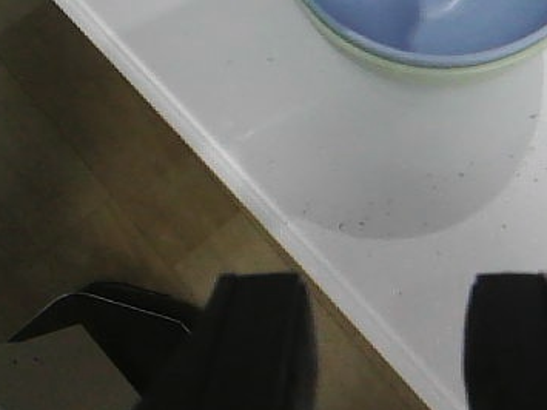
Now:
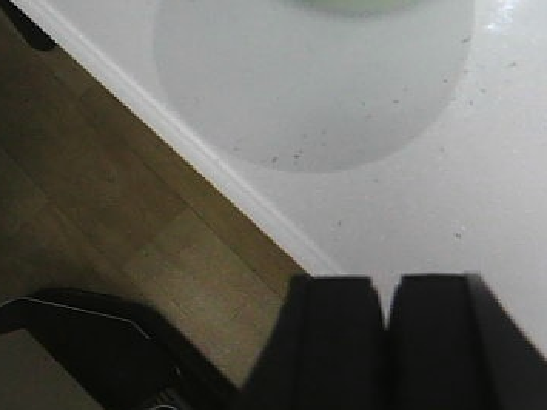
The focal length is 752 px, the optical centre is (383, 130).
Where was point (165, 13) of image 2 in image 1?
[245, 72]
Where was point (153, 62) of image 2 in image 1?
[231, 120]
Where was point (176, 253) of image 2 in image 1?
[226, 257]
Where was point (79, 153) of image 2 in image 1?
[140, 152]
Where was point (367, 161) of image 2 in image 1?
[430, 232]
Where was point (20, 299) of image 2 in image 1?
[77, 292]
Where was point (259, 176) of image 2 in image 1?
[326, 240]
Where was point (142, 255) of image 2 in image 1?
[194, 256]
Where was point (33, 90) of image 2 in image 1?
[100, 88]
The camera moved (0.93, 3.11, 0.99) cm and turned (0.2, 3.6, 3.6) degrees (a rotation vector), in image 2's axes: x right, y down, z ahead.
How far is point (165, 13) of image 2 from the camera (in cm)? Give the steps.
In image 1: (245, 72)
Lens distortion: small
Corrected for the turn = (245, 72) rotated by (-0.2, -3.6, -3.6) degrees = (192, 84)
Disparity in y = 84 − 13 = 71 px
Pixels from centre = 84 − 130 = -46 px
Depth = (focal length × move down − pixels from centre × move ahead) / disparity = (752 × 3.11 − (-46) × 0.99) / 71 = (2338.72 − (-45.54)) / 71 = 2384.26 / 71 = 33.6 cm
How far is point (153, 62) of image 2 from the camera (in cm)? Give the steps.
In image 1: (231, 120)
Lens distortion: small
Corrected for the turn = (231, 120) rotated by (-0.2, -3.6, -3.6) degrees = (181, 134)
Disparity in y = 134 − 62 = 72 px
Pixels from centre = 134 − 130 = 4 px
Depth = (focal length × move down − pixels from centre × move ahead) / disparity = (752 × 3.11 − 4 × 0.99) / 72 = (2338.72 − 3.96) / 72 = 2334.76 / 72 = 32.4 cm
